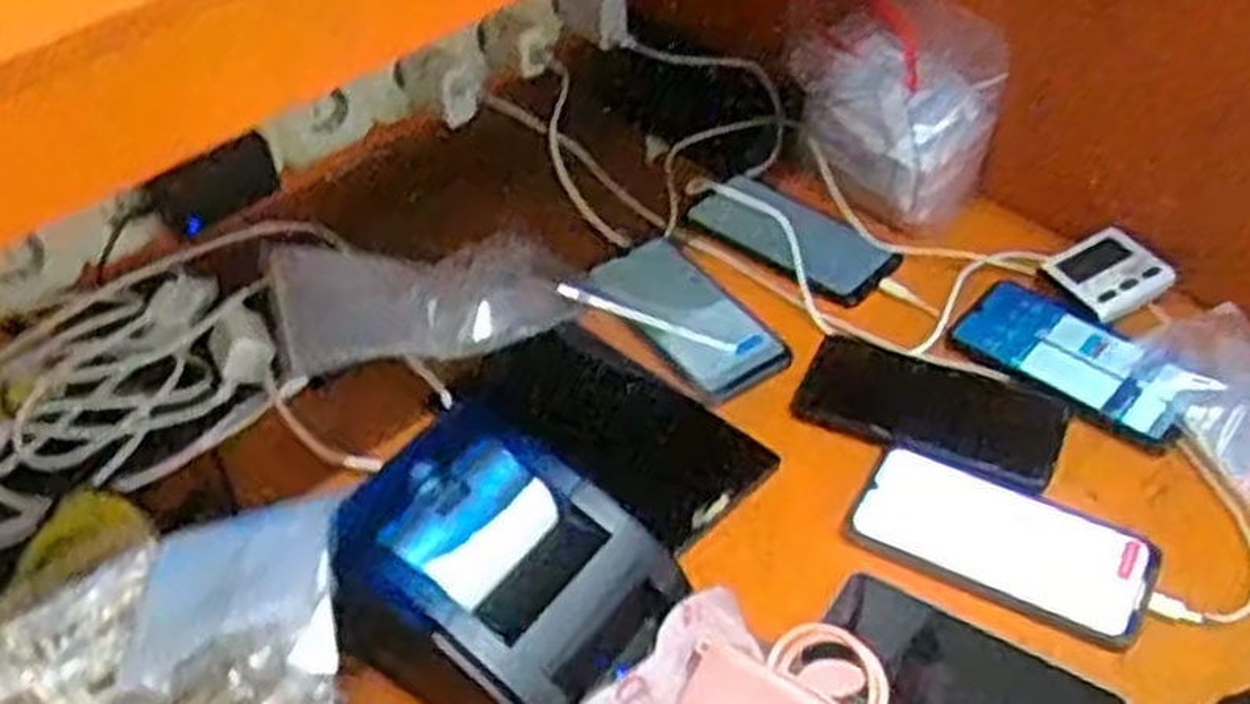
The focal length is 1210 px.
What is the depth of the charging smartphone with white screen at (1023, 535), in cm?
71.5
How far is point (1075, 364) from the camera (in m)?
0.804
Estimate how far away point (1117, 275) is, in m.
0.855
